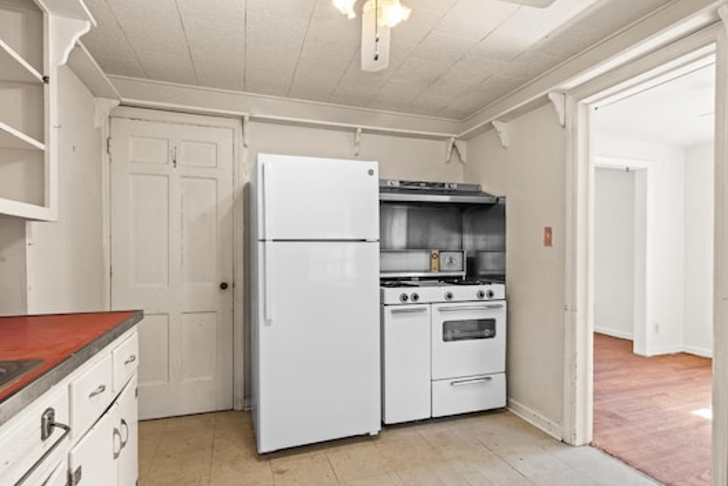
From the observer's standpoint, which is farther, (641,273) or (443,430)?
(641,273)

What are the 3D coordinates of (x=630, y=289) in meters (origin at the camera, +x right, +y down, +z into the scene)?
(3.38, 0.59, 4.86)

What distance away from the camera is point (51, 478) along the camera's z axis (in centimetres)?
96

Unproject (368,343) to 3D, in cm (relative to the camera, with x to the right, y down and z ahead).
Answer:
(3, 63, 247)

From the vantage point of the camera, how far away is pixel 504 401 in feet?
9.33

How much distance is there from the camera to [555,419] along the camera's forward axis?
248 cm

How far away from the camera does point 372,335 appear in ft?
8.16

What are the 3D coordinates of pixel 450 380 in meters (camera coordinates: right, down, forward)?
(0.61, 0.96, 2.73)

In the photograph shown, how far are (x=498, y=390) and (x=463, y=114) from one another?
7.44 ft

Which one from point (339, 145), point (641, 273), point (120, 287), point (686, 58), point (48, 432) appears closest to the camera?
point (48, 432)

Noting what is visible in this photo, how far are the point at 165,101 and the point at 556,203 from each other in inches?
108

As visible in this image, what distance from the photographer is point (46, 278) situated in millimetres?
1902

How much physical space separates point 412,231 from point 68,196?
2.32 meters

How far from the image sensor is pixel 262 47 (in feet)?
7.66

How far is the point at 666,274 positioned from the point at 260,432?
4.54 meters

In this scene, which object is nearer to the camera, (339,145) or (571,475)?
(571,475)

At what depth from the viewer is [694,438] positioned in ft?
7.75

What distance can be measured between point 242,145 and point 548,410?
2.85 m

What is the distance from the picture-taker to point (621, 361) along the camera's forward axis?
13.3ft

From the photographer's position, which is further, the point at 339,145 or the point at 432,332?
the point at 339,145

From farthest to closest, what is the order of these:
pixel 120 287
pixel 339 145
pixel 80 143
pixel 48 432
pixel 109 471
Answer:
pixel 339 145 > pixel 120 287 > pixel 80 143 > pixel 109 471 > pixel 48 432

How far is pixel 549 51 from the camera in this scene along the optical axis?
2.29m

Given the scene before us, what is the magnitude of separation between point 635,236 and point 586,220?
8.96 feet
